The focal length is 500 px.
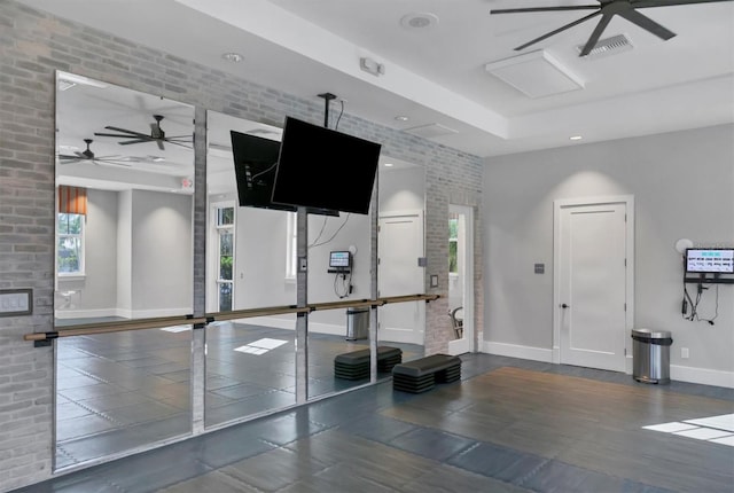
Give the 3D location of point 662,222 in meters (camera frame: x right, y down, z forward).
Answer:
(3.83, -0.30, 6.54)

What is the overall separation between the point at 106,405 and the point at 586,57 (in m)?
5.38

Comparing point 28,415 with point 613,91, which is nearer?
point 28,415

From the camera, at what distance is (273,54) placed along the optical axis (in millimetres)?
4117

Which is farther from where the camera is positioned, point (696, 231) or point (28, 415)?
point (696, 231)

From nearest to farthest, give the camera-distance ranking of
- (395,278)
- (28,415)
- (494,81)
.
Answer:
(28,415)
(494,81)
(395,278)

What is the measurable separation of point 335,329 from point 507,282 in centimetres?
336

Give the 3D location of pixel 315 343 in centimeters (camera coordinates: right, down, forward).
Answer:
(-55, 104, 541)

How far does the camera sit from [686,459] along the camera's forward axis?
12.6ft

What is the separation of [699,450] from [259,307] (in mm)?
3913

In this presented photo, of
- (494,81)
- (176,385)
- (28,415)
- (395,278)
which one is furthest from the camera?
(395,278)

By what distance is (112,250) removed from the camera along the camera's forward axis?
4094 mm

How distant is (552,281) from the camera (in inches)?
293

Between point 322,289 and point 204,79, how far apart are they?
240 centimetres

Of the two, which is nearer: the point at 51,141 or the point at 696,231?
the point at 51,141

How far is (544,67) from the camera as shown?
16.2 feet

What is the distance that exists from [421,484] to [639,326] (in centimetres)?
465

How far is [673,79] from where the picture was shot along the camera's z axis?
17.9ft

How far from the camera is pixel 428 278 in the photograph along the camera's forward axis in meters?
6.98

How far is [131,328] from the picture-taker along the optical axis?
3.88 meters

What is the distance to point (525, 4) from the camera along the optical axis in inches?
152

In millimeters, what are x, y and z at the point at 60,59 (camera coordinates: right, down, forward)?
(-2121, -1297, 3486)

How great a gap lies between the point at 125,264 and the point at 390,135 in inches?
141
